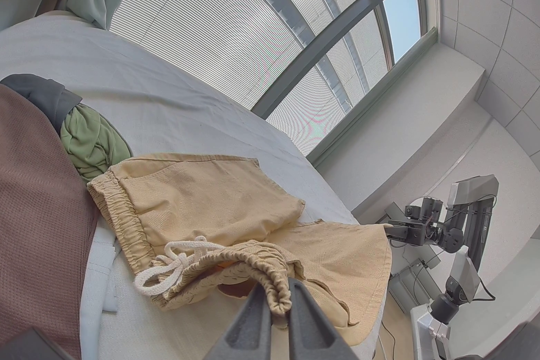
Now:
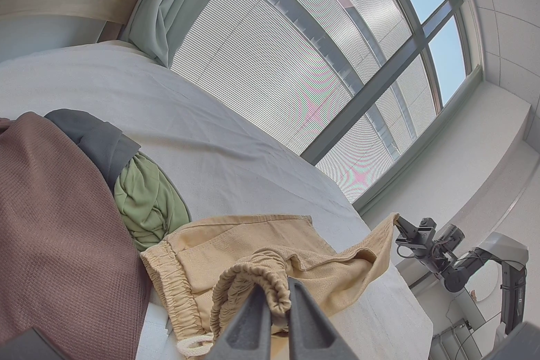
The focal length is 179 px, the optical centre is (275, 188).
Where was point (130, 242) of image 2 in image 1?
[76, 176]
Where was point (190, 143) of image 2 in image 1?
[130, 95]
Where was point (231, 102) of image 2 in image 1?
[174, 59]
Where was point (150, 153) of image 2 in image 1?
[90, 104]
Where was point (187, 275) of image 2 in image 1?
[130, 196]
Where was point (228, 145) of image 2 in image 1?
[170, 96]
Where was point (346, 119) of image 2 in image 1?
[295, 71]
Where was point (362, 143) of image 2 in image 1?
[312, 96]
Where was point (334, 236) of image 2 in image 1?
[283, 178]
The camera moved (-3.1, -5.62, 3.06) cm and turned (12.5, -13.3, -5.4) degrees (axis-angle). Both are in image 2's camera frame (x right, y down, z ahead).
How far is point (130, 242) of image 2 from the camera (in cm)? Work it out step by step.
Match in image 1: (76, 176)
Lens distortion: too large to triangulate
Estimated depth ≈ 15.1 cm
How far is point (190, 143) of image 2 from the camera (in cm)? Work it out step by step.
Match in image 1: (130, 95)
Lens distortion: too large to triangulate
Estimated depth ≈ 39.2 cm
